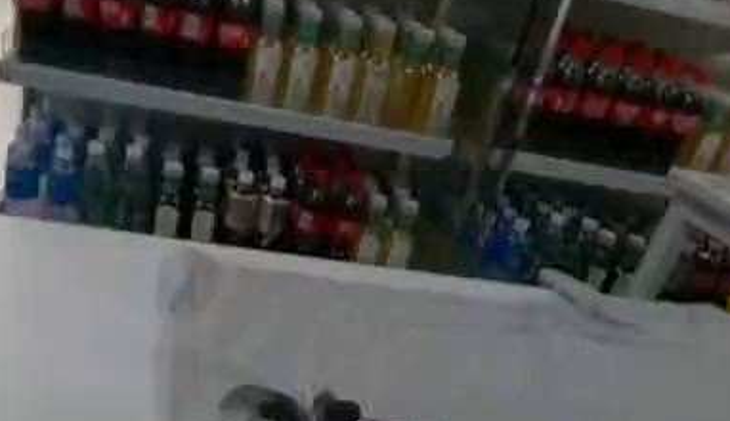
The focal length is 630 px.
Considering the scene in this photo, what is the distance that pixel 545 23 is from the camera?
45.68 inches

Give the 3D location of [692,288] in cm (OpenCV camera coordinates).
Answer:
(77.3, 19.0, 162.5)

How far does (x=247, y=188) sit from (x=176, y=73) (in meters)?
0.259

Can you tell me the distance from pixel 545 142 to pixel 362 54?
44.8 cm

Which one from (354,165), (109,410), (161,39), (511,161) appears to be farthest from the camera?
(354,165)

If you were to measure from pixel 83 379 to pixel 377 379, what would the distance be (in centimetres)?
17.5

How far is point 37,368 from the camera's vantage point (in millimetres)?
309

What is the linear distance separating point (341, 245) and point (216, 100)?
40.6cm

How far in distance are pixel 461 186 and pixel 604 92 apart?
36.4cm

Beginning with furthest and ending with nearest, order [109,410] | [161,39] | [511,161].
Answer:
[511,161]
[161,39]
[109,410]

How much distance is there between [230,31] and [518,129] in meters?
0.558

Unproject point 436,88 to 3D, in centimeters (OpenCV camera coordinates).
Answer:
(13.4, -23.6, 129.4)

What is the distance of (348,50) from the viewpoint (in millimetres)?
1233

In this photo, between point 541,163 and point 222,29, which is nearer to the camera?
point 222,29

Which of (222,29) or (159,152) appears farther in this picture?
(159,152)

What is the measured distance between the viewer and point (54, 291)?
0.375 m

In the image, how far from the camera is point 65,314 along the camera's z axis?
356 mm

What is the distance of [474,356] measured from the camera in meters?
0.447

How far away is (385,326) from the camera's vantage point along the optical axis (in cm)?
45.0

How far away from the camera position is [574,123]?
4.653ft

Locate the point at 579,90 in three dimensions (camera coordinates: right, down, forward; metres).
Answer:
(0.431, -0.241, 1.387)

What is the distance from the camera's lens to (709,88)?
149.0 centimetres

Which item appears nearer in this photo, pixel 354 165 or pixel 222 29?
pixel 222 29
